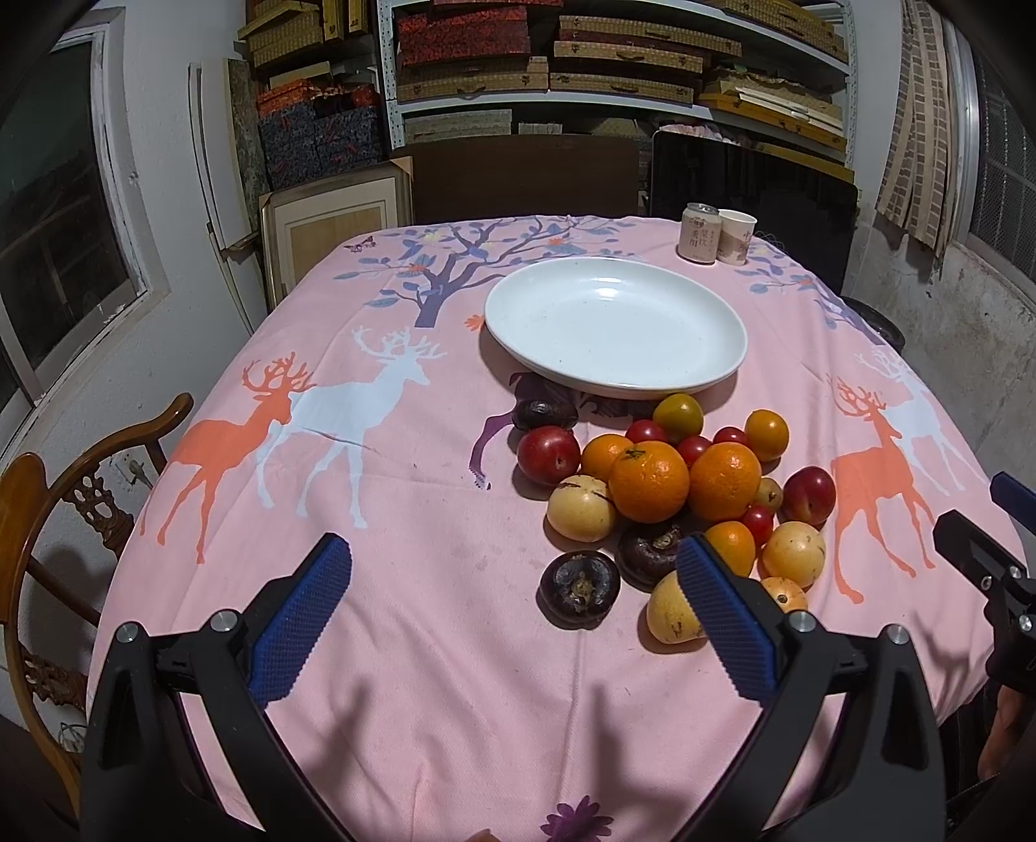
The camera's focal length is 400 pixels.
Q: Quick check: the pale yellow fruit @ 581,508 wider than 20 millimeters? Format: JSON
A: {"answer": true}
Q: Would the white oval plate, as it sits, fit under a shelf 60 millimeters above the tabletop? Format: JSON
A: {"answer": true}
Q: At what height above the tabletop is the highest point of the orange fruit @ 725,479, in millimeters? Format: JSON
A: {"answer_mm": 55}
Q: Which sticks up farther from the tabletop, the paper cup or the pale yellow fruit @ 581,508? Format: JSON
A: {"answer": "paper cup"}
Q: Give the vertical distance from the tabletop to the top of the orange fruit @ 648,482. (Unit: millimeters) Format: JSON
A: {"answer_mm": 52}
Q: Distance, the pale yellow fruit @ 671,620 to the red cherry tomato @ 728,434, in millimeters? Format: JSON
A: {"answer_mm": 148}
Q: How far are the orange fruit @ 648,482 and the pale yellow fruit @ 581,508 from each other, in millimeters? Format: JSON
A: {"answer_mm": 41}
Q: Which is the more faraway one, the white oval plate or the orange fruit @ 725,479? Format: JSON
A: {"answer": "white oval plate"}
